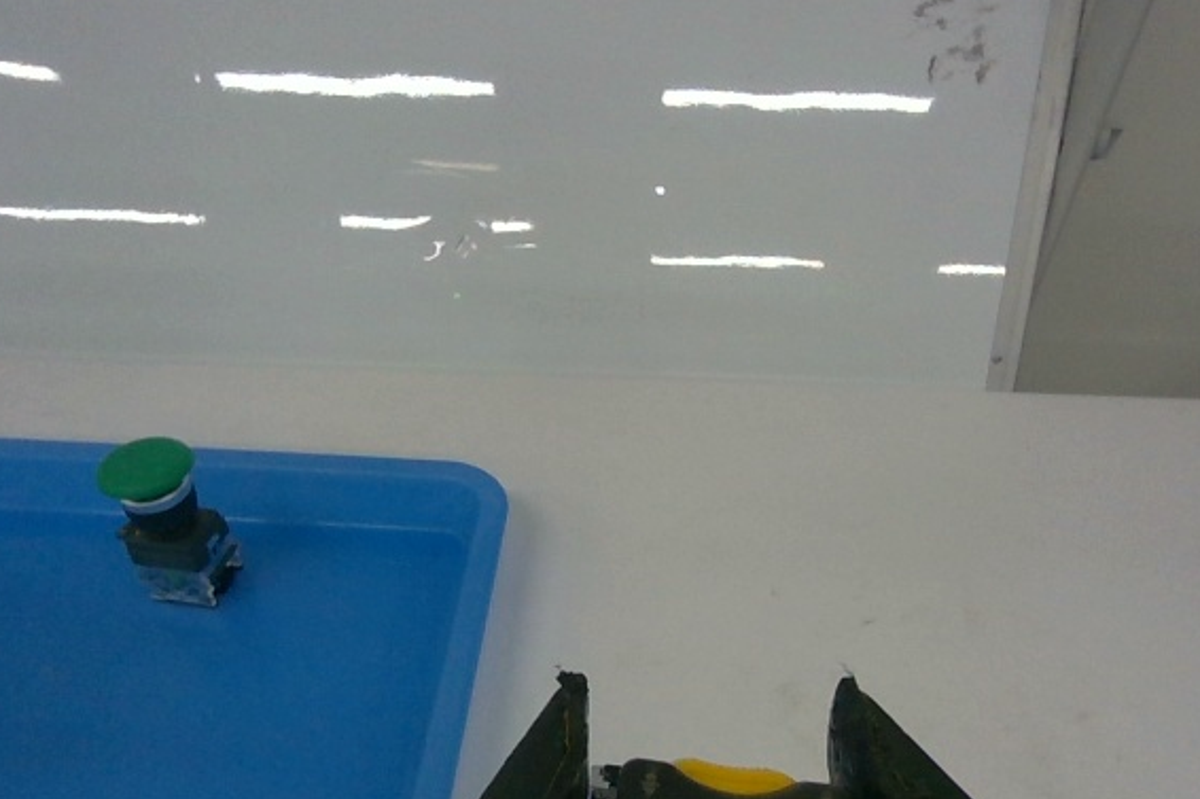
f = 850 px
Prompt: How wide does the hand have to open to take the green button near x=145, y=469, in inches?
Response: 1.5 in.

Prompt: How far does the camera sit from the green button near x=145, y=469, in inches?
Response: 14.0 in.

